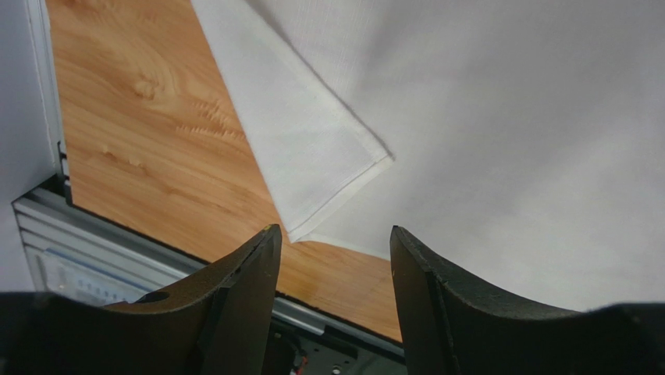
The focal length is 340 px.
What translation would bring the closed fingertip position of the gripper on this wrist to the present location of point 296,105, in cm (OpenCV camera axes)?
(-2.7, -7.5, 7.6)

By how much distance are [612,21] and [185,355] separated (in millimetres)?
226

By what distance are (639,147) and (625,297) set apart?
0.147 m

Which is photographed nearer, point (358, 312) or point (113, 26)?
point (113, 26)

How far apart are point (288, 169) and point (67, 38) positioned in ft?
0.566

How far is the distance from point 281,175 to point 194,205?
97 mm

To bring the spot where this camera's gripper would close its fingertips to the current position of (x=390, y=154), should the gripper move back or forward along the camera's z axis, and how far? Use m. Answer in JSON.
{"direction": "forward", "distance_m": 0.086}

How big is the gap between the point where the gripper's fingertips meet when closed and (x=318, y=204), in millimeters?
127

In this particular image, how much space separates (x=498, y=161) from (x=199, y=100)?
0.687 feet

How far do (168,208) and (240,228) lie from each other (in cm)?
7.1

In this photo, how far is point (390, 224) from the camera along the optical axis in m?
0.274

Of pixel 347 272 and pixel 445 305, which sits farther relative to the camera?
pixel 347 272

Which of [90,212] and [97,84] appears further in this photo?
[90,212]

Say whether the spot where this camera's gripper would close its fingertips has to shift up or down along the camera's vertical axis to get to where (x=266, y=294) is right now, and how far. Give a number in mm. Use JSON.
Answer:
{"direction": "down", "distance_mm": 18}

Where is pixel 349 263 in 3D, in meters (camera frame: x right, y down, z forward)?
(0.010, 0.068, 0.312)

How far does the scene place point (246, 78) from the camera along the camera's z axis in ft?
0.722

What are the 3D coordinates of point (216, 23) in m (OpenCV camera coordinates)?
(-0.073, -0.101, 0.202)

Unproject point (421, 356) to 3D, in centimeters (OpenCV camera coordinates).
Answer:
(2.3, 4.6, 9.3)

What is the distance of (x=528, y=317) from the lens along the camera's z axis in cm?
4.3

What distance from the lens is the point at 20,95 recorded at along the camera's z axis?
29.5 centimetres

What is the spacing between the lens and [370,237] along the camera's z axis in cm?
28.7

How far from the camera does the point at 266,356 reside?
35.8 cm

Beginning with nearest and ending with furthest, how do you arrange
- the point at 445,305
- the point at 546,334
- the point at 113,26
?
the point at 546,334, the point at 445,305, the point at 113,26

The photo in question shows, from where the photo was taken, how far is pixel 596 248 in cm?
25.1

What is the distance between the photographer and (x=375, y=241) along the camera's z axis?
289 mm

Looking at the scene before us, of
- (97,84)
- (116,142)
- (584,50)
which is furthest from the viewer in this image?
(116,142)

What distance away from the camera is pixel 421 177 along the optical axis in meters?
0.242
